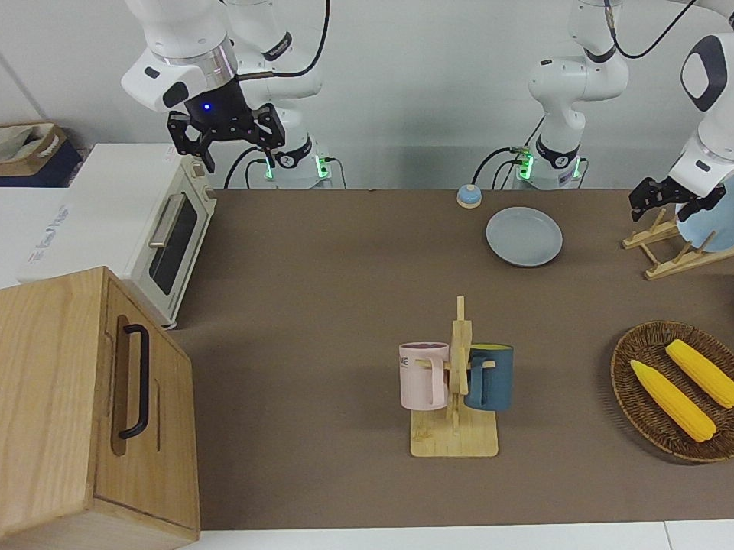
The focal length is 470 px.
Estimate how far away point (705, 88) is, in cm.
66.0
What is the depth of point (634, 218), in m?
0.874
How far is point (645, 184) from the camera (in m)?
0.803
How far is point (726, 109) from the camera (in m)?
0.639
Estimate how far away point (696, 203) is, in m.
0.821
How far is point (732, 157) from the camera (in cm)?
67.5
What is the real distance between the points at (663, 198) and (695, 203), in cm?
6.0
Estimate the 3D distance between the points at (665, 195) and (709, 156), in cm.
12.3
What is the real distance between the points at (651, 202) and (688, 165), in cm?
13.9
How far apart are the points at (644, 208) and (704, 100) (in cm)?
21.4
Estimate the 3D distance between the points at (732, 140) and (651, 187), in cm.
14.9
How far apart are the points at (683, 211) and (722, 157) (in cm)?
21.0
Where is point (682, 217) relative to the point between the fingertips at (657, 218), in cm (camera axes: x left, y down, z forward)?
-4.5, -0.1, -0.7
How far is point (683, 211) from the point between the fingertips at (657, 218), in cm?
4.7
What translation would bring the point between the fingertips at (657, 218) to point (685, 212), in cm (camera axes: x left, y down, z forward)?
-4.4, -0.8, -1.7
